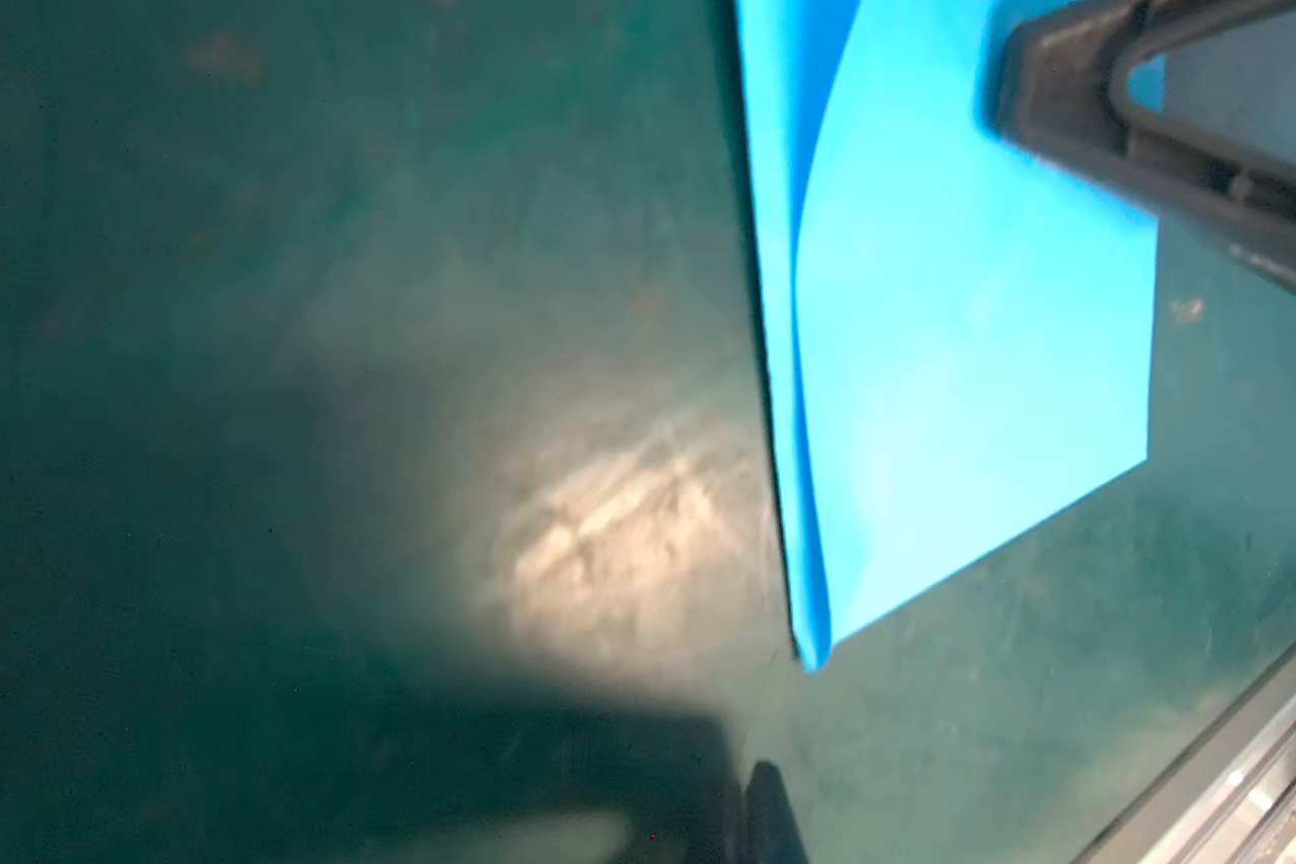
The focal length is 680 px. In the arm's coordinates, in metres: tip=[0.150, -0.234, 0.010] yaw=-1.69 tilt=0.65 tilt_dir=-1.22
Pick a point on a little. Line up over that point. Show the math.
Little: at (832, 56)
Going straight down, the gripper lands at: (728, 769)
Gap right in the image ≈ 0.012 m
Gap up in the image ≈ 0.089 m
Image right, in the arm's axes = (cos(yaw), sin(yaw)) = (cos(-1.69), sin(-1.69)) = (-0.119, -0.993)
Image up, in the arm's axes = (-sin(yaw), cos(yaw)) = (0.993, -0.119)
Move = gap right * image right + gap up * image up = 0.012 * (-0.119, -0.993) + 0.089 * (0.993, -0.119) = (0.087, -0.023) m
Goal = tip + move = (0.150, -0.234) + (0.087, -0.023) = (0.237, -0.257) m
Distance to move = sqrt(0.087^2 + (-0.023)^2) = 0.090 m
Already lined up (within 0.02 m)? 0.090 >= 0.02, so no
